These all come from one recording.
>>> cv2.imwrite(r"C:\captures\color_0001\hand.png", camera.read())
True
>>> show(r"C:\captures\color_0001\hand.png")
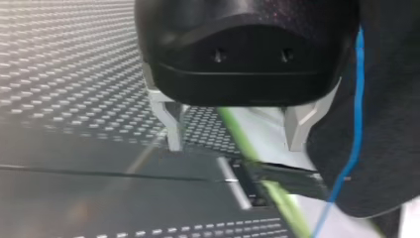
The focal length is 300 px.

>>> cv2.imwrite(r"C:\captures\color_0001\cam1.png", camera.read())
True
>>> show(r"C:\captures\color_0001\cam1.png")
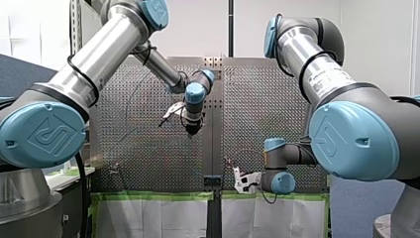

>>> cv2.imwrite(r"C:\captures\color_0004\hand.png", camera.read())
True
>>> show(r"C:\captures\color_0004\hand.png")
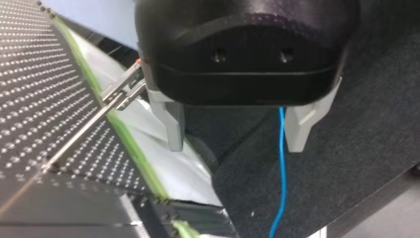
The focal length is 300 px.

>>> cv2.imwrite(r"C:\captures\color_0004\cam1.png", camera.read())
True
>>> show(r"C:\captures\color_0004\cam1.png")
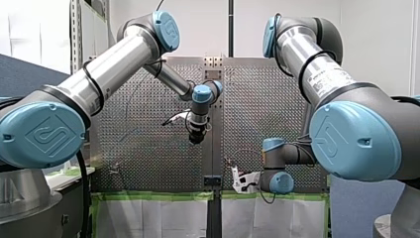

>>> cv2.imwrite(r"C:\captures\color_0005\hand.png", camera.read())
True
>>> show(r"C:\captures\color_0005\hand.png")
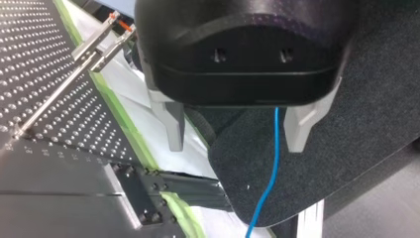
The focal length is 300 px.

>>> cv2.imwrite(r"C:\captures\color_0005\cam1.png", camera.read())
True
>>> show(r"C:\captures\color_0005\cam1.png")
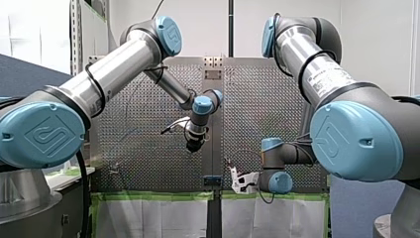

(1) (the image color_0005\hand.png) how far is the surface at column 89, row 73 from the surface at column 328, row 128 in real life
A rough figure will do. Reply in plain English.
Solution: Close to 21 inches.
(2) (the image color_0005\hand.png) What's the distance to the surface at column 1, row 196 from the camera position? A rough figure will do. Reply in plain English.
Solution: I'd estimate 10 inches.
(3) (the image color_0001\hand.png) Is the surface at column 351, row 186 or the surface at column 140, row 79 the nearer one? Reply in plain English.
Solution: The surface at column 140, row 79 is closer to the camera.
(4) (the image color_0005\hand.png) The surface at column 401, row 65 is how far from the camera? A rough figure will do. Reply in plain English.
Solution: Somewhere near 26 inches.
